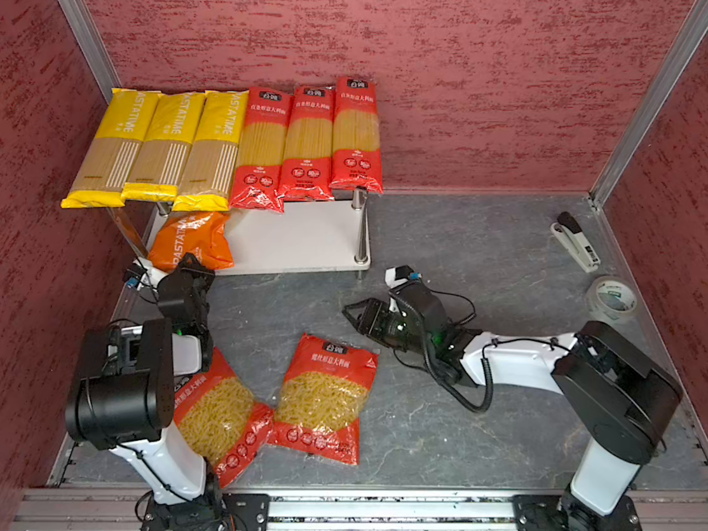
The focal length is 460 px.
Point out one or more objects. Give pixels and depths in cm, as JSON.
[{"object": "red spaghetti pack", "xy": [356, 166], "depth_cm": 75.6}, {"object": "red spaghetti pack large", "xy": [263, 136], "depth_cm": 80.0}, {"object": "red spaghetti pack", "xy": [308, 159], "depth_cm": 75.8}, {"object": "white black stapler", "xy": [576, 243], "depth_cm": 109.3}]
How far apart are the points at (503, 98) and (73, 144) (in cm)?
90.0
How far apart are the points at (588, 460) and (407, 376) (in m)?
0.385
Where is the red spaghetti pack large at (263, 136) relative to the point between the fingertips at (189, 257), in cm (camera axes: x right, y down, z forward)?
18.4, -21.6, -14.6
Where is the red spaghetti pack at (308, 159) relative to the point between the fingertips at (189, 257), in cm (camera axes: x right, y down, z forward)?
26.7, -16.9, -18.8
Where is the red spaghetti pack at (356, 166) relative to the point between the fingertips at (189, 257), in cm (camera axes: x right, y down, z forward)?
34.5, -15.8, -19.1
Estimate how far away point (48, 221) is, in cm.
82.5
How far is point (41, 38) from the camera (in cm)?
81.2
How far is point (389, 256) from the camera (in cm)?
111.2
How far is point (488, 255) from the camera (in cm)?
111.7
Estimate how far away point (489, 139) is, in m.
1.128
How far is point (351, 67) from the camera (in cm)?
97.5
